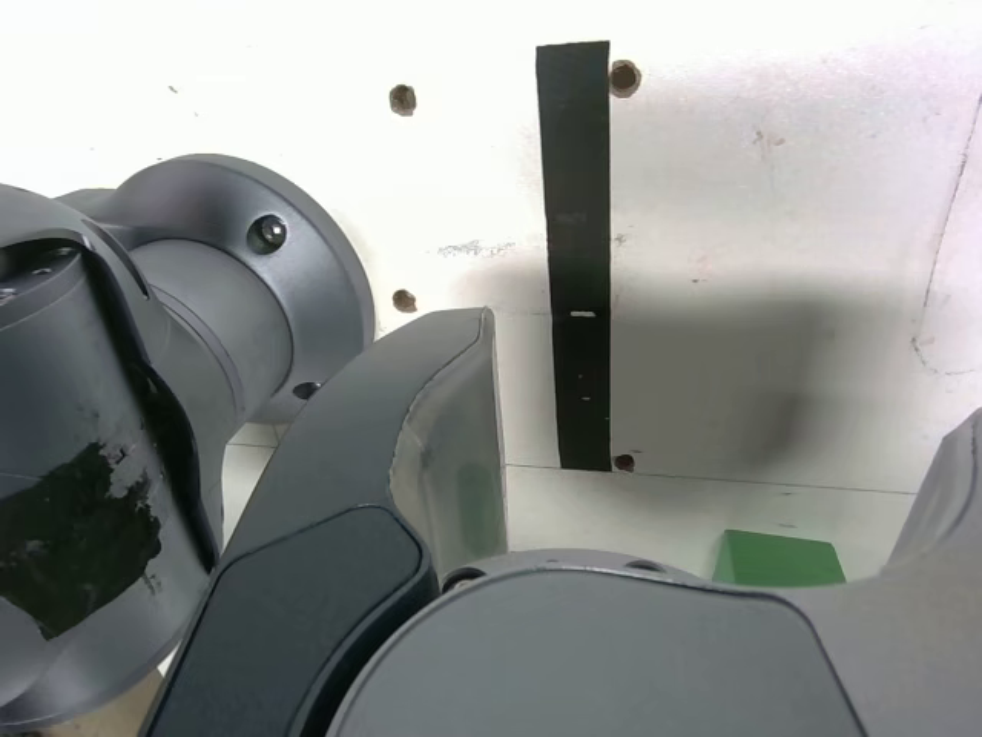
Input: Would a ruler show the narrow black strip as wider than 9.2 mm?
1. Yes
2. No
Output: 1.
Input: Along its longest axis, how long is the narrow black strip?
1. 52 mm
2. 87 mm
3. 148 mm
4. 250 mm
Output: 3.
